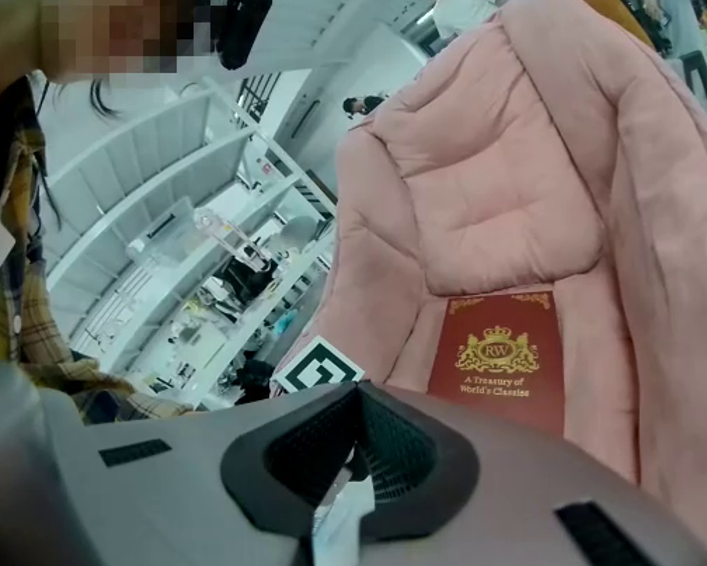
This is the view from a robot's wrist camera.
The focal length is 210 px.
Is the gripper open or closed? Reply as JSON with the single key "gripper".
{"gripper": "closed"}

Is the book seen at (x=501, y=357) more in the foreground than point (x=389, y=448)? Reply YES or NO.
NO

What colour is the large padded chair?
Pink

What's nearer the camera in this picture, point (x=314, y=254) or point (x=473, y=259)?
Point (x=473, y=259)

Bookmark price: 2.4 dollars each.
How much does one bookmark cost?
One bookmark costs 2.4 dollars.

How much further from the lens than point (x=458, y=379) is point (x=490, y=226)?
11.1 cm

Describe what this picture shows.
A gripper is in front of a cushioned armchair with a hardback-looking book on its seat, with a person in a plaid shirt at the left and cluttered white shelving or tables behind.

